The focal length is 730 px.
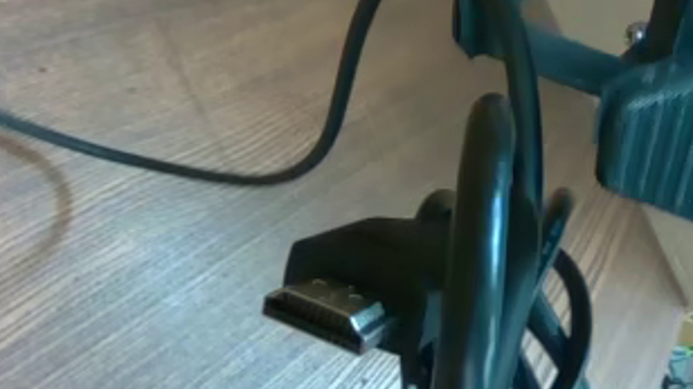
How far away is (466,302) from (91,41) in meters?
0.330

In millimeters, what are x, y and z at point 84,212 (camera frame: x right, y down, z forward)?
(-117, 8, 348)

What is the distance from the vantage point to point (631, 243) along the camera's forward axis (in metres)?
0.742

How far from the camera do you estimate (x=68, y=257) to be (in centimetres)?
33.7

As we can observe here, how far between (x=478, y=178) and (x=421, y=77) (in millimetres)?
471

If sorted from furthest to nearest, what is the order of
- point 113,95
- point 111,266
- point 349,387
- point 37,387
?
1. point 349,387
2. point 113,95
3. point 111,266
4. point 37,387

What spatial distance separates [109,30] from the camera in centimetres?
38.5

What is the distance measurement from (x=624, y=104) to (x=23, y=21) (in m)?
0.320

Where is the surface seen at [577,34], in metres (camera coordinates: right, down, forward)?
(0.242, -0.168, 0.743)

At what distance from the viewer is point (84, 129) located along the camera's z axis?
1.180ft

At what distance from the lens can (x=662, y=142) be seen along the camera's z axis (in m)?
0.105

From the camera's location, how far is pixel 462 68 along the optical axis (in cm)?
60.1

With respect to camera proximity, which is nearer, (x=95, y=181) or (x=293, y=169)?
(x=95, y=181)

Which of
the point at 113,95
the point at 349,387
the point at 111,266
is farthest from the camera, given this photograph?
the point at 349,387

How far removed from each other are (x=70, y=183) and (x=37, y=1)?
0.089 meters

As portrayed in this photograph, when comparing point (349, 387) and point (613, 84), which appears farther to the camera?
point (349, 387)

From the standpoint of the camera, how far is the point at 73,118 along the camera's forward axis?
0.358 metres

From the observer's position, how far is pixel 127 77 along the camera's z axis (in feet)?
1.258

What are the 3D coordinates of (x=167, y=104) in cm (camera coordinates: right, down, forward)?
(-9.1, -4.7, 39.5)

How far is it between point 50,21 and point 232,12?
0.365ft

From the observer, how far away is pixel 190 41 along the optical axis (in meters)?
0.416

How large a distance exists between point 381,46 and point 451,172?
107 millimetres

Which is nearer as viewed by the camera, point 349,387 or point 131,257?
point 131,257
